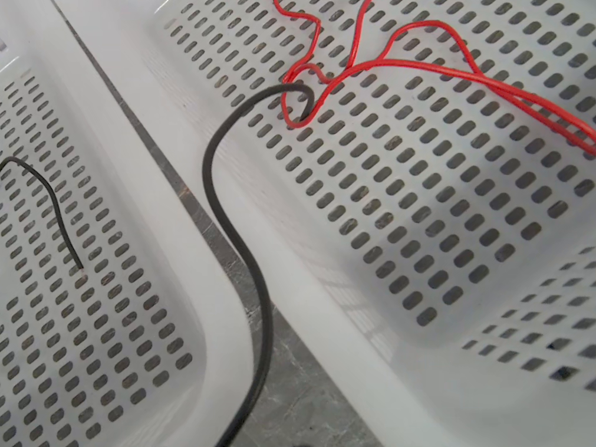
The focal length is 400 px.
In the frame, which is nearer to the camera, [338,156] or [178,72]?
[338,156]

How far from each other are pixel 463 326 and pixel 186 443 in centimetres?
14.6

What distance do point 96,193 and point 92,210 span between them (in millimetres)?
11

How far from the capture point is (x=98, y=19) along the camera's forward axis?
158mm

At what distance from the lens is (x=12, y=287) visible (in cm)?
22.8

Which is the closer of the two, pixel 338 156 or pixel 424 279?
pixel 424 279

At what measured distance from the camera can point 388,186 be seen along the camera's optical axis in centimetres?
23.0

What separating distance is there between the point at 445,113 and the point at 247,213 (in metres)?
0.16

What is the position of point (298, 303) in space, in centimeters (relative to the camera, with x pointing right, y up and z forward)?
(-0.1, -2.2, 11.5)

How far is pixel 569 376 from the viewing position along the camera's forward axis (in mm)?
130

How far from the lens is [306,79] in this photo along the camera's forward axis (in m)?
0.25

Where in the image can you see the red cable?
(432, 67)

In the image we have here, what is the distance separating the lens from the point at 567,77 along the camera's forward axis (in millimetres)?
240

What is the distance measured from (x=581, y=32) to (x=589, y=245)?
0.381ft

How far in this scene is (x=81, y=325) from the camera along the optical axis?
217 mm

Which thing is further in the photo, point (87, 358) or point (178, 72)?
point (178, 72)

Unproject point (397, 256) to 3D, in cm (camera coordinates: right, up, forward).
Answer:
(4.9, -1.7, 21.8)

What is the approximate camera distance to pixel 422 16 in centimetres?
26.4
